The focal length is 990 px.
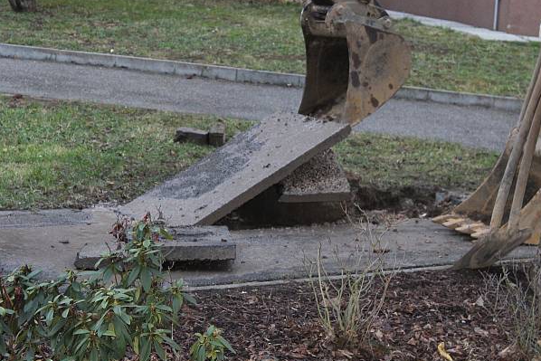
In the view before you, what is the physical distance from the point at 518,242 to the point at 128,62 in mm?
8098

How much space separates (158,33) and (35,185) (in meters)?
7.79

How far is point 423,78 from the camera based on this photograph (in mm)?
13300

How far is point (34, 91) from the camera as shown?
36.0 ft

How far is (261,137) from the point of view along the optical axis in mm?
7637

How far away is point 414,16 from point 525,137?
13.3m

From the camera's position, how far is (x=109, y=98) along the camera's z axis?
36.2ft

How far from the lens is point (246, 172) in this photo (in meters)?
7.00

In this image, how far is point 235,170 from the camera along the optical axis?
713cm

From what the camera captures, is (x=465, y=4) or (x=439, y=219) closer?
(x=439, y=219)

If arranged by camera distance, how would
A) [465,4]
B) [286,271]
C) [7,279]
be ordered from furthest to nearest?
[465,4]
[286,271]
[7,279]

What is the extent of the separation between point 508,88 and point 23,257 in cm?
855

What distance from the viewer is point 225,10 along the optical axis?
58.3 ft

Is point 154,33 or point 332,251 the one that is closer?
point 332,251

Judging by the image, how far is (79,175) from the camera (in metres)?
7.91

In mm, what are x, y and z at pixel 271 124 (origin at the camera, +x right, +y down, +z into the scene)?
(11, -442, 7812)

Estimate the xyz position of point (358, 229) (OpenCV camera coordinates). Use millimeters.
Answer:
(633, 351, 7139)

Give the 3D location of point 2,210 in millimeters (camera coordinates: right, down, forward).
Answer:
(-1910, 213, 7012)

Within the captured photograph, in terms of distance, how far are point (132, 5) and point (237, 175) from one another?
11244mm

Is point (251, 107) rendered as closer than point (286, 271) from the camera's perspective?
No

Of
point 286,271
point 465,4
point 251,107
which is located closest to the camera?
point 286,271

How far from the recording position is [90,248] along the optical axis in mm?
5865

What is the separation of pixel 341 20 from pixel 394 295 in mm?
2522
